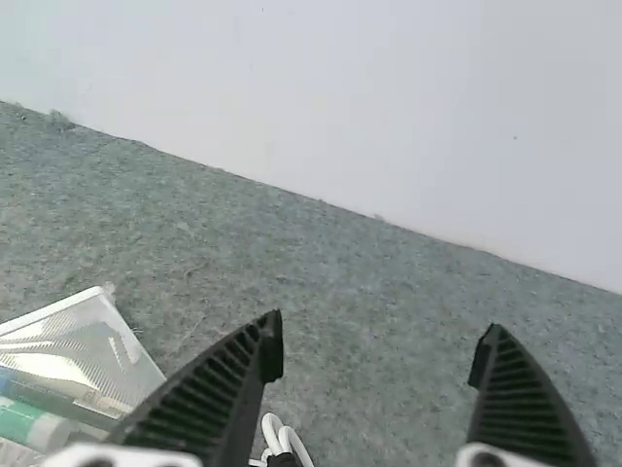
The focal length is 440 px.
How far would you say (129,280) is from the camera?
0.350 m

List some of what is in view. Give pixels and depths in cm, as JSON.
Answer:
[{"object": "pale wall", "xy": [389, 117], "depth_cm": 40.2}]

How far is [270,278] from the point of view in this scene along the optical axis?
37.3 cm

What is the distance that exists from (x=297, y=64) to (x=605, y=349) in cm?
36.1

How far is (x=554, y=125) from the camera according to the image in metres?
0.357

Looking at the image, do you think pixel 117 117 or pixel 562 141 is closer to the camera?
pixel 562 141

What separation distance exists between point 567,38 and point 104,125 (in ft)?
1.586

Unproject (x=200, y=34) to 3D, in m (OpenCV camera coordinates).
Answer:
(-0.116, -0.194, 0.428)

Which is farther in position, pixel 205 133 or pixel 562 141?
pixel 205 133

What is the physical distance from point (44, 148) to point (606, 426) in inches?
23.09

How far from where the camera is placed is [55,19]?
18.50 inches

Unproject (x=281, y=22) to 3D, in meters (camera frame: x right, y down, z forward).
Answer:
(-0.034, -0.187, 0.389)

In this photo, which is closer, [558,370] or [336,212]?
[558,370]

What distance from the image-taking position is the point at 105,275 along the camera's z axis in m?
0.352

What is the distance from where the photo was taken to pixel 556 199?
1.287ft

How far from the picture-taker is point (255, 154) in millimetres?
484

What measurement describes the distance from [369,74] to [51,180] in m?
0.335

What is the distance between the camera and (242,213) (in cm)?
44.4
